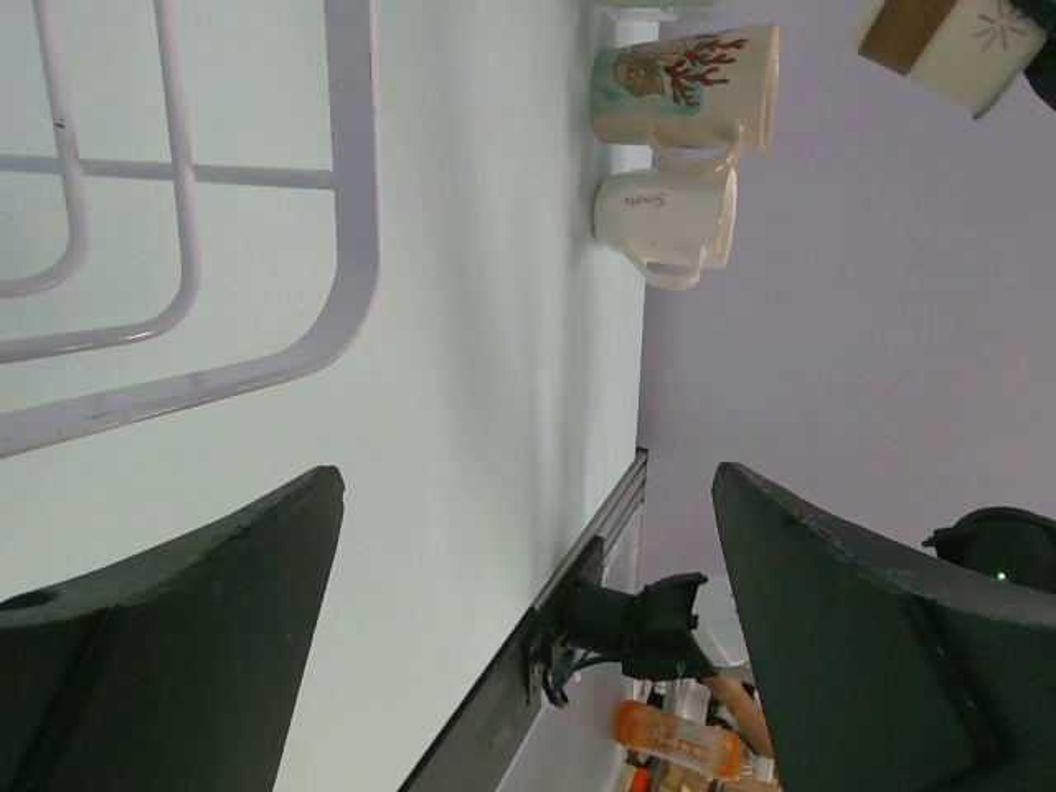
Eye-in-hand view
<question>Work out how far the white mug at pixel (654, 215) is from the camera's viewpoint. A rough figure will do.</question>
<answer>54 centimetres</answer>
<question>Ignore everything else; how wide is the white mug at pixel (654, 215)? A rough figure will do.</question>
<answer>12 centimetres</answer>
